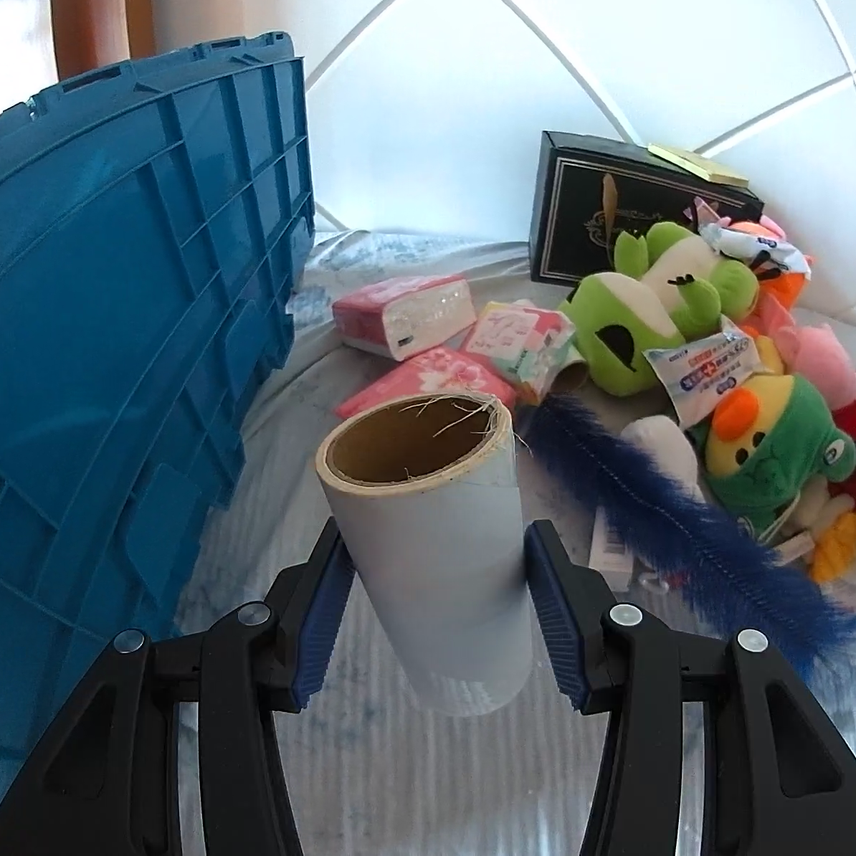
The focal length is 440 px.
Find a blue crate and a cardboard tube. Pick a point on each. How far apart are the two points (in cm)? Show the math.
Blue crate: pixel (89, 268), depth ≈ 11.4 cm
Cardboard tube: pixel (456, 653), depth ≈ 10.5 cm
Offset in the image plane ≈ 17.4 cm
Depth offset = 11.4 - 10.5 = 0.9 cm
Straight-line distance = √(offset in the image plane² + depth offset²) = √(17.4² + 0.9²) = 17.4 cm
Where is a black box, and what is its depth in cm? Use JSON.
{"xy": [571, 246], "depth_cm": 50.4}
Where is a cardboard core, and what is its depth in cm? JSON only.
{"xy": [408, 439], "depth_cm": 12.2}
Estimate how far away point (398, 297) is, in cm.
35.4
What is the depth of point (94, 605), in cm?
11.7
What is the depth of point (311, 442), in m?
0.36
